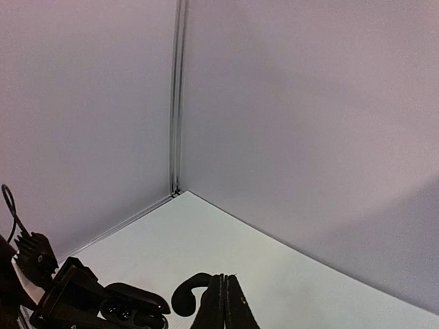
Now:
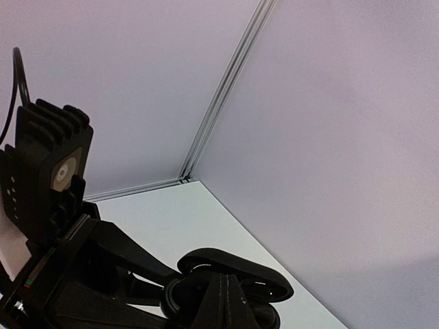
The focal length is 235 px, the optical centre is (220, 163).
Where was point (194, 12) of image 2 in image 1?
[120, 59]
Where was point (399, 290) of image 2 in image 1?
[392, 233]
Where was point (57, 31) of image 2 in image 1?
[21, 126]
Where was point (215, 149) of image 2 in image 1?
[189, 160]
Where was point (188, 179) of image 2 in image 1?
[178, 193]
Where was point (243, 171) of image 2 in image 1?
[217, 171]
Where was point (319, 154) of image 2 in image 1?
[270, 135]
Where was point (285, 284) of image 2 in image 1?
moved
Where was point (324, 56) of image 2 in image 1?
[243, 47]
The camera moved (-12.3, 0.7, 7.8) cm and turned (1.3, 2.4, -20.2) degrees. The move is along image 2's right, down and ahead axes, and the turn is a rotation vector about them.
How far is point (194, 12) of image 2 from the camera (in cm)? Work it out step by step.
Same point in image 1: (120, 59)
Lens distortion: too large to triangulate
Depth ≈ 48.2 cm
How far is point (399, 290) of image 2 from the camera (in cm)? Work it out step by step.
Same point in image 1: (392, 233)
Lens distortion: too large to triangulate
Depth ≈ 42.2 cm
